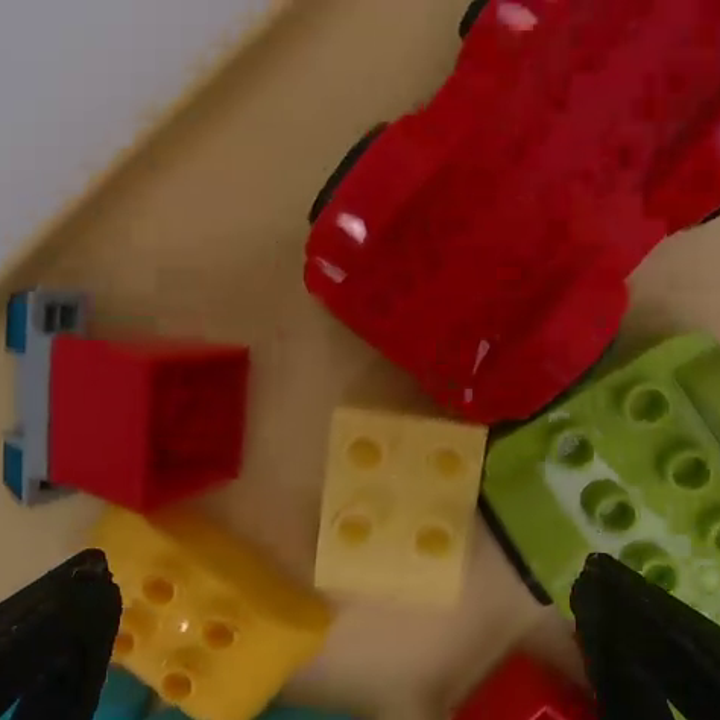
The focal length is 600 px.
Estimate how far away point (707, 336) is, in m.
0.12
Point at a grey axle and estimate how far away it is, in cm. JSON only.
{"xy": [37, 398], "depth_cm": 13.4}
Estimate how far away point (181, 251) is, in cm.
14.6
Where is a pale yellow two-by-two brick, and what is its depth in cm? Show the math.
Pixel: (400, 505)
Edge pixels: (388, 600), (410, 414)
Apparent size = √((410 − 388)² + (600 − 414)²) = 187 px
Physical size ≈ 4.2 cm
Depth = focal length × physical size / apparent size = 600 × 4.2 / 187 = 13.5 cm
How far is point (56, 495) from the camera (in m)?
0.15
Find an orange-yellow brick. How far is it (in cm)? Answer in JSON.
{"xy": [210, 614], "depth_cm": 13.4}
